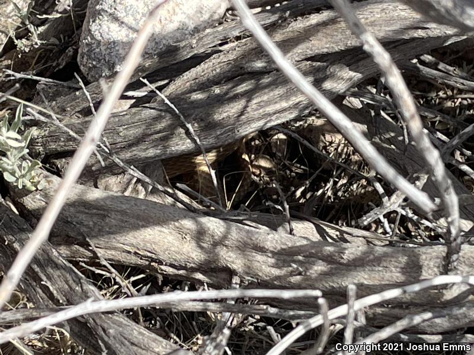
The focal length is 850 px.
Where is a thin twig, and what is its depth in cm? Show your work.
Position in the image: (192, 135)
Endpoints: (141, 77), (221, 206)
Size in the image = √((221 − 141)² + (206 − 77)²) = 152 px
Real size ≈ 16.1 cm
Depth = focal length × real size / size in the image = 850 × 16.1 / 152 = 90.0 cm
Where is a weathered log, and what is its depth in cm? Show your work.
Position in the image: (216, 112)
Endpoints: (35, 154), (441, 44)
Size in the image = √((441 − 35)² + (154 − 44)²) = 421 px
Real size ≈ 44.8 cm
Depth = focal length × real size / size in the image = 850 × 44.8 / 421 = 90.5 cm
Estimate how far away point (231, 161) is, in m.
1.12
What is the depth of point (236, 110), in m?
0.90
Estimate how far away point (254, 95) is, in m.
0.90
